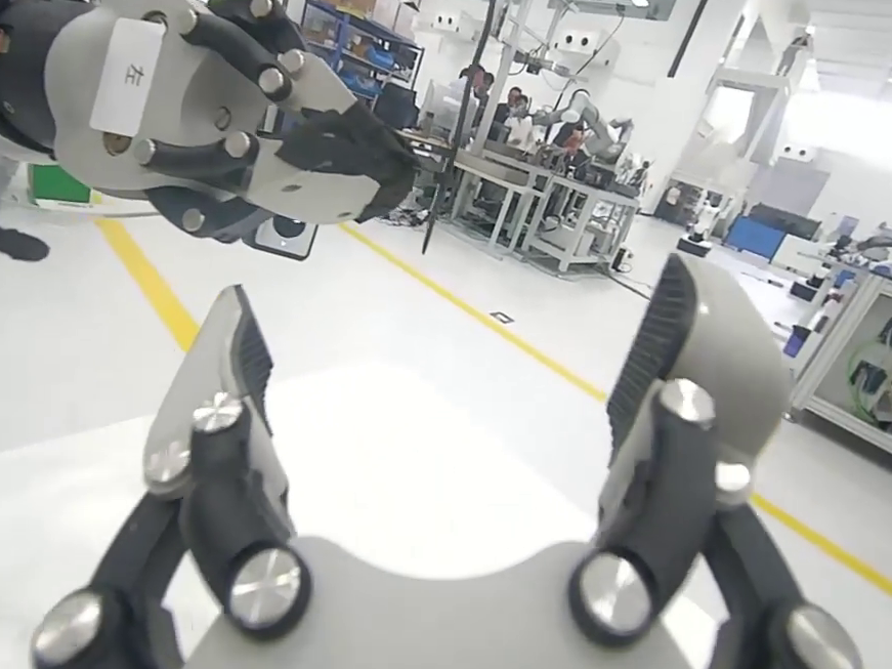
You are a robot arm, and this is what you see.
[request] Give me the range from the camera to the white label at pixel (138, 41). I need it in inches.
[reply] approx. 5.9 inches
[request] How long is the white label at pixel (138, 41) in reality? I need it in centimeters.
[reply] approx. 3.8 centimeters
